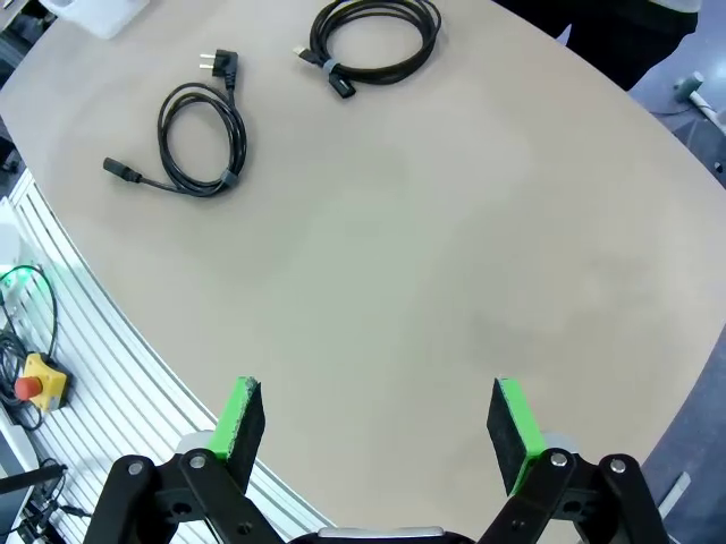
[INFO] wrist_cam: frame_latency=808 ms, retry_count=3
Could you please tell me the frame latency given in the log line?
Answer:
808 ms
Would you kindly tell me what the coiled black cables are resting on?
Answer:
They are resting on the beige table.
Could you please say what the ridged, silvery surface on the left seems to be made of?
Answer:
Metal, probably aluminium
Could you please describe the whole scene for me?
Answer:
A black gripper with bright green edges on its two fingers is held over a beige table with a curved edge. Two coiled black cables lie towards the far side of the table. To the left there is a ridged metal surface with a stop button and some wiring, and part of a person in dark clothing is visible at the top right.
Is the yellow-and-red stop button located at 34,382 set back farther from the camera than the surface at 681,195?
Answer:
Yes.
